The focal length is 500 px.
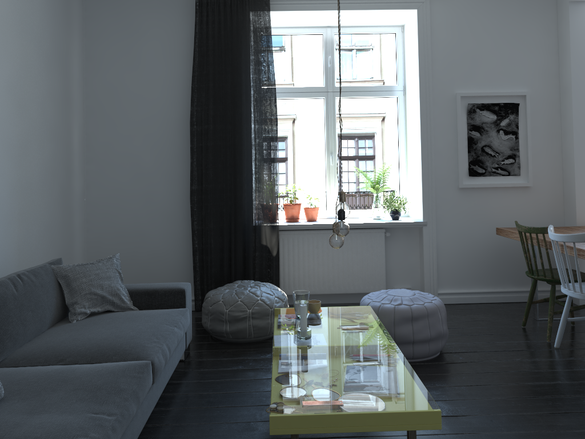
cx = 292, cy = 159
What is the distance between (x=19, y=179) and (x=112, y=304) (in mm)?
1111

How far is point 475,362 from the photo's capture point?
3248mm

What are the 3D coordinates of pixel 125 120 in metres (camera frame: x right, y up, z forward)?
(-1.54, 0.36, 4.66)

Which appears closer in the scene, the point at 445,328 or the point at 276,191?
the point at 445,328

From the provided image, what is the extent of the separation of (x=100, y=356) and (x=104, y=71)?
2.95m

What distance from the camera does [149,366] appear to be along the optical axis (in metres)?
2.34

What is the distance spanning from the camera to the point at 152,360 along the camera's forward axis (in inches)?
95.0

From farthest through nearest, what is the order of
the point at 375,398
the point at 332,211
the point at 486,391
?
1. the point at 375,398
2. the point at 332,211
3. the point at 486,391

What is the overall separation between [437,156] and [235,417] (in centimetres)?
302

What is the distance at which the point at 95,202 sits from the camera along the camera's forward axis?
4.63 m

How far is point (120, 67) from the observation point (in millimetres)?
4674

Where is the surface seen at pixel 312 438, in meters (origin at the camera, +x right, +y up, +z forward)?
(0.09, -1.30, 2.35)

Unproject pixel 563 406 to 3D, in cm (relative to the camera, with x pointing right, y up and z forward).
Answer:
(141, -129, 262)

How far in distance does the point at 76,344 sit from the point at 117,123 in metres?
2.50

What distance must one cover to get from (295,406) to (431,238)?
253 inches

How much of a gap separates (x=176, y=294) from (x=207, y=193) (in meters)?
1.27

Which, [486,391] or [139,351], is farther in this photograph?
[486,391]

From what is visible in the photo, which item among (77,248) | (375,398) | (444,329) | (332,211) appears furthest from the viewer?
(375,398)

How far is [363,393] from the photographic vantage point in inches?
350

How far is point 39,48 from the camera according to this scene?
3.81m

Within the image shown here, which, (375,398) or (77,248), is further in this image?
(375,398)

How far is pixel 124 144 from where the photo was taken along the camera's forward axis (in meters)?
4.65

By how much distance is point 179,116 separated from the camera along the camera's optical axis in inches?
184
